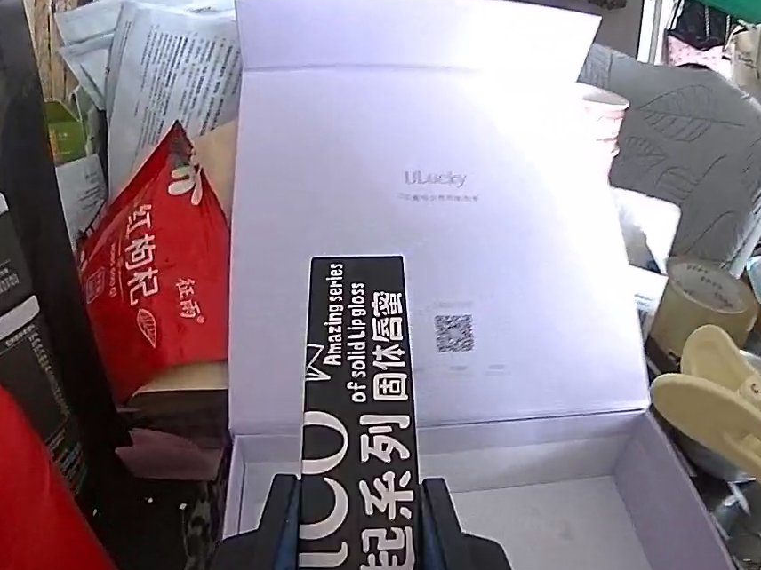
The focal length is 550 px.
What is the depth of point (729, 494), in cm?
28.7
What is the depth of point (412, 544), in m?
0.104
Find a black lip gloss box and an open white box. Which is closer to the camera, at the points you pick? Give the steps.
Black lip gloss box: pixel (360, 460), depth ≈ 11.5 cm
Open white box: pixel (694, 505), depth ≈ 22.1 cm
Compare the depths: 11.5 < 22.1
Answer: black lip gloss box
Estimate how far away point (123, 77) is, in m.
0.379
